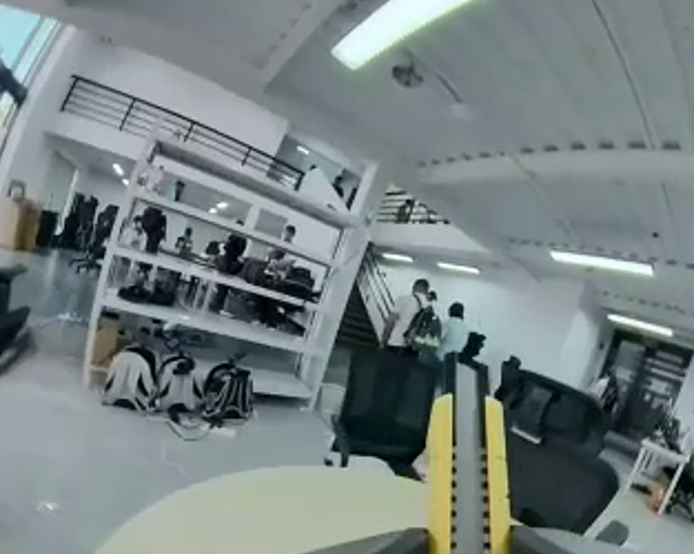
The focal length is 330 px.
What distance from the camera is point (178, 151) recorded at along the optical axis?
9.002 feet

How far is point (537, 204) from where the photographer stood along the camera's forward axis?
11.078ft

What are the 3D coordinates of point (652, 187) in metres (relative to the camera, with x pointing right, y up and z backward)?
(2.324, 0.899, -1.999)

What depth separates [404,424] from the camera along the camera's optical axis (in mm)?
1550

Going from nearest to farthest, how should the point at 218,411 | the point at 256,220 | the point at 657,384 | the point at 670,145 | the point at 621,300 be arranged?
the point at 670,145, the point at 218,411, the point at 657,384, the point at 621,300, the point at 256,220

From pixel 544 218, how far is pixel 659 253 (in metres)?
1.435

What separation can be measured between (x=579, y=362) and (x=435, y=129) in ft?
11.607

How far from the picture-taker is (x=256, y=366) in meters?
3.649

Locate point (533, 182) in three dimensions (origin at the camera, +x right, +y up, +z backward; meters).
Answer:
(1.741, 1.018, -2.996)

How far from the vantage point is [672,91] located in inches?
49.50

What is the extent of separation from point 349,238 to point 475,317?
2.573 m

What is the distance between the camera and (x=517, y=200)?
3.504 meters

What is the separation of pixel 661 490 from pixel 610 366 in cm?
204.1

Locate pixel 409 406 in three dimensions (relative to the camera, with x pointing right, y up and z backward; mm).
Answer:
(289, -646, -1582)

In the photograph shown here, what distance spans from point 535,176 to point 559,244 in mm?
1963

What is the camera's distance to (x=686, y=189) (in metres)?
1.750

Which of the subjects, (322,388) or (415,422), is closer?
(415,422)

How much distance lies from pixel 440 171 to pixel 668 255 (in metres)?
2.783

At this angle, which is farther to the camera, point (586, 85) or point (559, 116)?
point (559, 116)

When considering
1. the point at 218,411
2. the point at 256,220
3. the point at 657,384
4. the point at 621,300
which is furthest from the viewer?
the point at 256,220

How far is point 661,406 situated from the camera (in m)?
3.024

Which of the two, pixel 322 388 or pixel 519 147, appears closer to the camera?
pixel 519 147

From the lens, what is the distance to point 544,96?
6.463 ft
